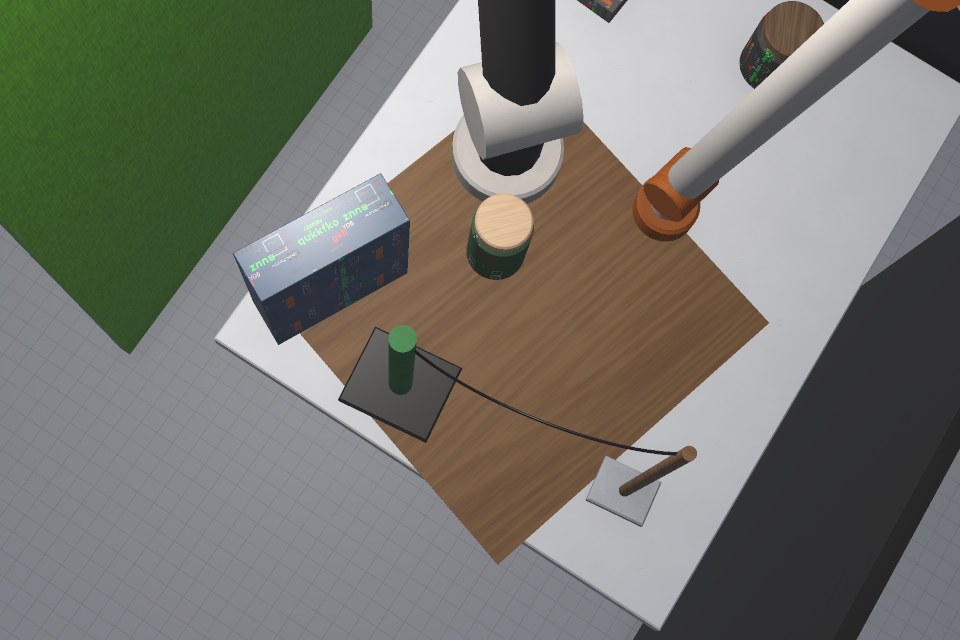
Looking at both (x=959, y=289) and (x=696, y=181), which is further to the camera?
(x=959, y=289)

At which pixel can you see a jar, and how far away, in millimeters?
[499, 236], 1323 millimeters

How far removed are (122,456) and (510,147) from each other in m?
1.205

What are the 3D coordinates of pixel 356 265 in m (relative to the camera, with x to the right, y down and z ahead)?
(-0.125, -0.055, 1.283)

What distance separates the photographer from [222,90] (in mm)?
1921

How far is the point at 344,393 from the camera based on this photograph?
137.8cm

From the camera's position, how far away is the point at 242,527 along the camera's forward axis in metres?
2.204

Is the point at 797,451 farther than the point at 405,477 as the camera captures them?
No

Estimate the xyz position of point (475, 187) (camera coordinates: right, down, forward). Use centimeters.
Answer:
(-0.5, -14.9, 142.7)

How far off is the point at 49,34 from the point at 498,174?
1.672 feet

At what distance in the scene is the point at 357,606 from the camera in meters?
2.187

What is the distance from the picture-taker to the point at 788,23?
4.675 feet

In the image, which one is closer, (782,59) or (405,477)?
(782,59)

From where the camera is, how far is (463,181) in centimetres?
144.1

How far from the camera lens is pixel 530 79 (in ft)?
4.078

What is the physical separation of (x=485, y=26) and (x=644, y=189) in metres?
0.284

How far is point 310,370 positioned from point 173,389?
0.929 meters

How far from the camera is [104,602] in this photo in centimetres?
215.9
